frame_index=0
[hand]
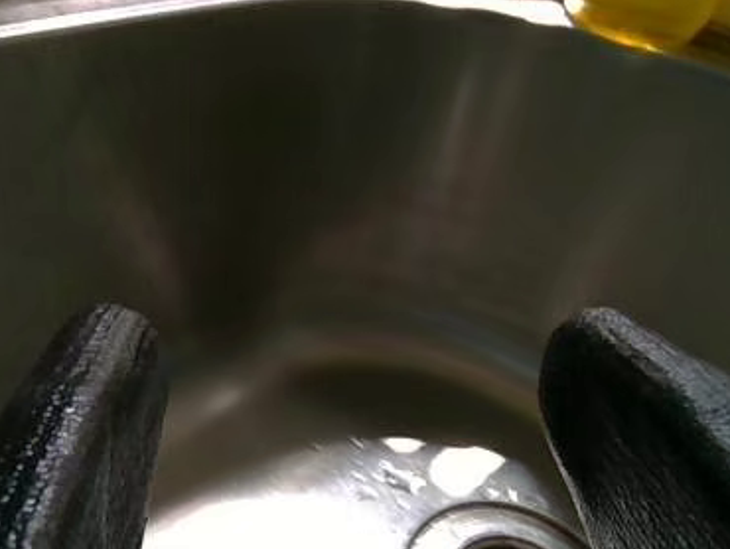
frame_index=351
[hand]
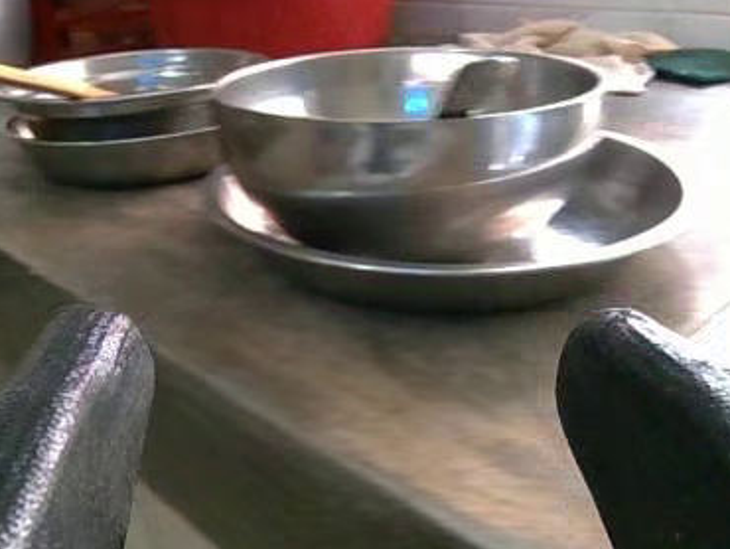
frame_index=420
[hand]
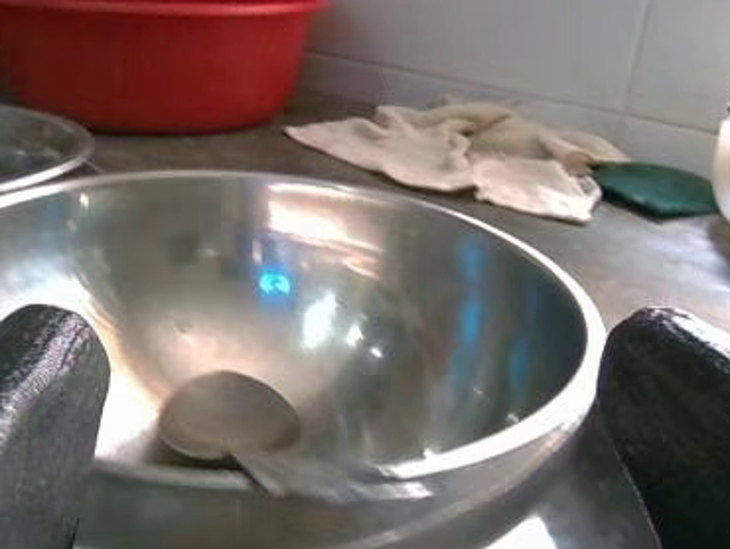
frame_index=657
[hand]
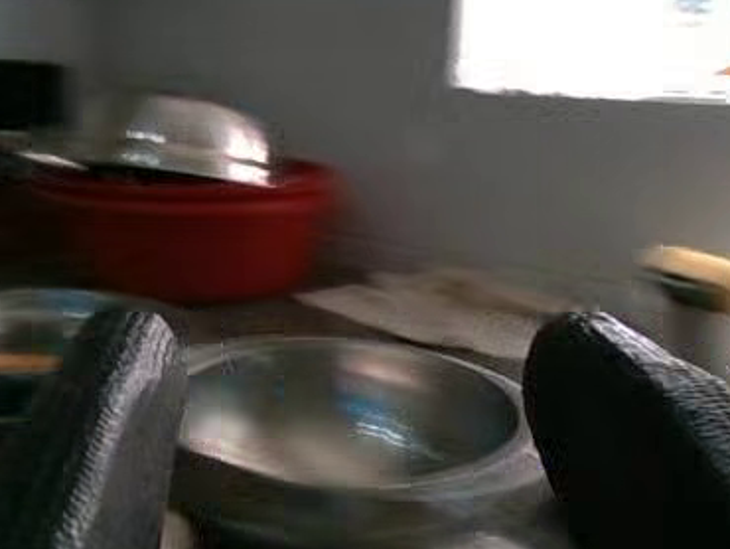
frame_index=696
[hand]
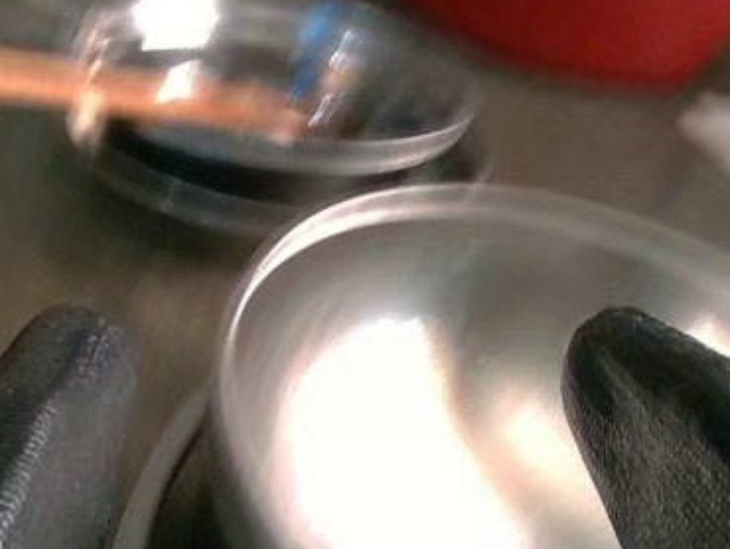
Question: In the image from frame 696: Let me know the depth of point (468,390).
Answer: 212 mm or so.

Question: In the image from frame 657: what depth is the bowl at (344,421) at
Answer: It's roughly 316 mm from the lens.

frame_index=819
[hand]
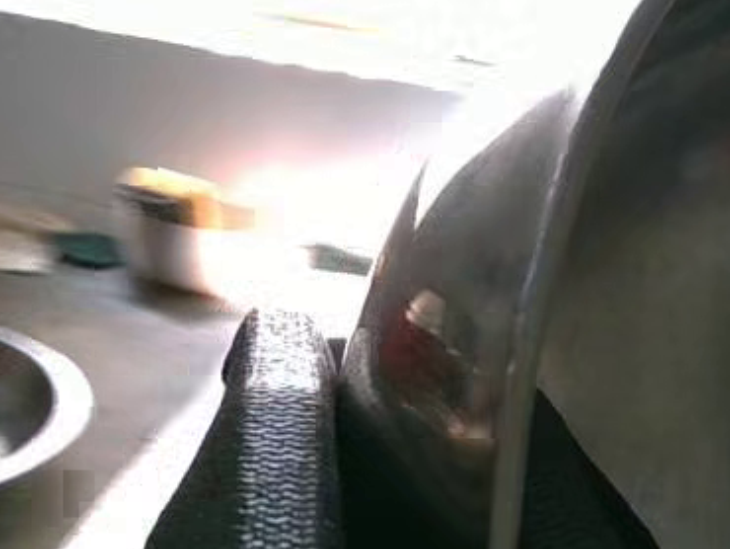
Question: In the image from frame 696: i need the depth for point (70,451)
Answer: It's 72 mm away.

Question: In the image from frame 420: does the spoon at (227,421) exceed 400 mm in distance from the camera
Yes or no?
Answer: No

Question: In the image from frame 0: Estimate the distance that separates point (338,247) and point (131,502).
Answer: ~354 mm

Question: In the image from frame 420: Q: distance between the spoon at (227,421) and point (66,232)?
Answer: I get 65 mm.

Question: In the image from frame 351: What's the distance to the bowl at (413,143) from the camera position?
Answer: Roughly 249 mm from the viewpoint.

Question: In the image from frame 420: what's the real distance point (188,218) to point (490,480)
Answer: It comes to 123 mm.

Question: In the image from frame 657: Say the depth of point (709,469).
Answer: Depth: 69 mm.

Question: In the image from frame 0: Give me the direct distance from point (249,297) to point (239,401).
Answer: About 55 mm apart.

